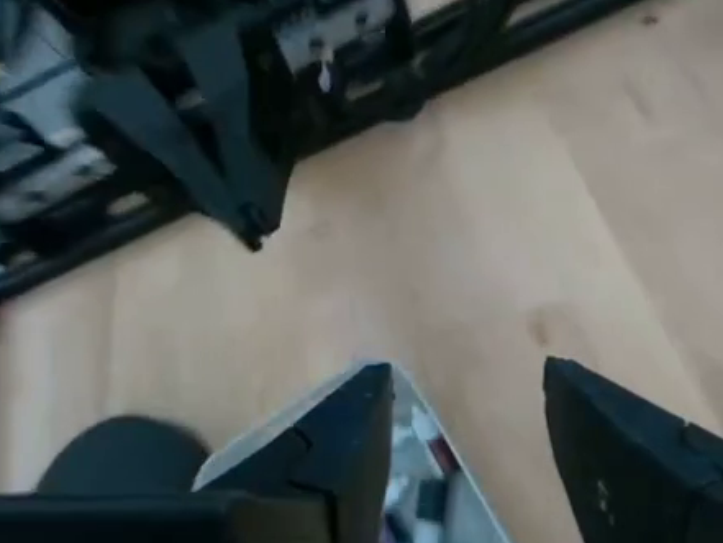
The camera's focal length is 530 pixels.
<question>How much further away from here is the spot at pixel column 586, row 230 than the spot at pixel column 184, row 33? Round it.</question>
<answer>17 cm</answer>
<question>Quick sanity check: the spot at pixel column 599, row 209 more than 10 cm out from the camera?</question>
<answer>yes</answer>
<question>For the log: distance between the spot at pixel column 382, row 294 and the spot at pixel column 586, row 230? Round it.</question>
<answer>15 cm</answer>
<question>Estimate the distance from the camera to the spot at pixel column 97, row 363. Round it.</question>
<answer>46 cm</answer>
